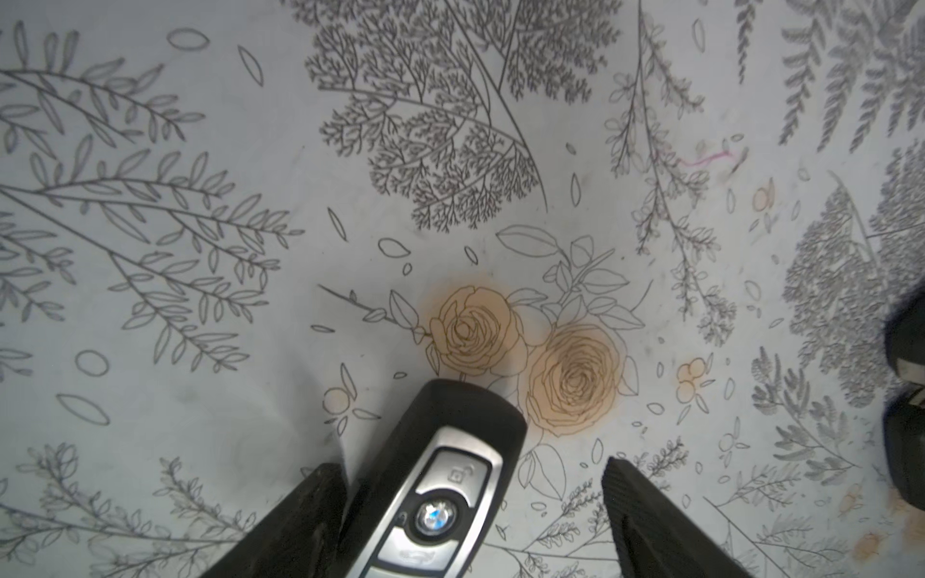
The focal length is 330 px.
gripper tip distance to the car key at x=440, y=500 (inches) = 0.5
